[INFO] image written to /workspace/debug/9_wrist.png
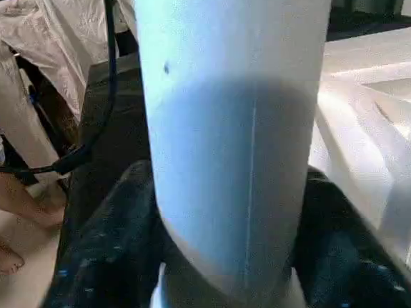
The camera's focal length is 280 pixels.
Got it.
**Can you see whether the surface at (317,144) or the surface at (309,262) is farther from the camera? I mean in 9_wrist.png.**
the surface at (317,144)

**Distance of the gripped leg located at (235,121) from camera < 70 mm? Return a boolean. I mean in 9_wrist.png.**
true

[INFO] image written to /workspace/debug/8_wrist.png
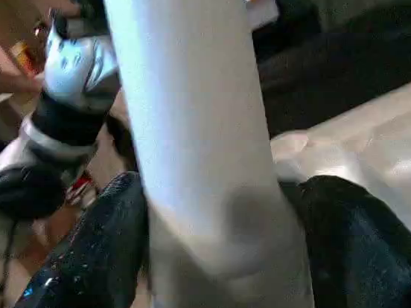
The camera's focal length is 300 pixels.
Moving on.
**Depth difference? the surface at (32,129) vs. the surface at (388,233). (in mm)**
227 mm

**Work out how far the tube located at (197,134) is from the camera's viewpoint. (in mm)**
77 mm

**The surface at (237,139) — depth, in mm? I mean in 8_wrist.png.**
78 mm

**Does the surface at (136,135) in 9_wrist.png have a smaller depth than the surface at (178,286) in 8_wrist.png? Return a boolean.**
false

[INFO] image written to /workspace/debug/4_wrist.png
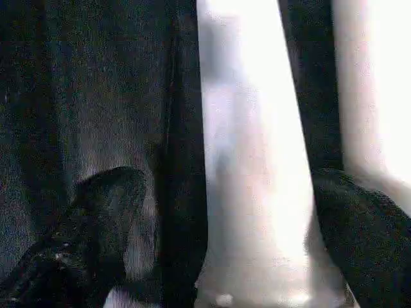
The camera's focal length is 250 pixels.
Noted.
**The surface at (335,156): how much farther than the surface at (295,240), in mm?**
29 mm

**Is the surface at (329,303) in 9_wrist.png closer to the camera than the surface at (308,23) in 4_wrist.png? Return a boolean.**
true

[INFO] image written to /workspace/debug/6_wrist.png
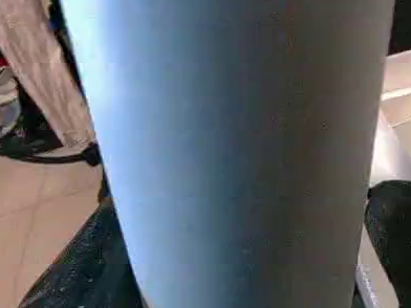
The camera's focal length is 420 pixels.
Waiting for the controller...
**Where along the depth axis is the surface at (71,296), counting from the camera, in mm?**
63 mm

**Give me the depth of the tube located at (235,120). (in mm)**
45 mm

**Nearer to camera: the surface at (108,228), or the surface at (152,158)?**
the surface at (152,158)

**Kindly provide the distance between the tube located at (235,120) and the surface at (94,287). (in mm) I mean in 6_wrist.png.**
37 mm

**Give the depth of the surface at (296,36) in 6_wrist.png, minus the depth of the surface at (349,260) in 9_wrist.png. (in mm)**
-21 mm

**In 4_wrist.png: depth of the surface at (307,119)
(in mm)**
114 mm

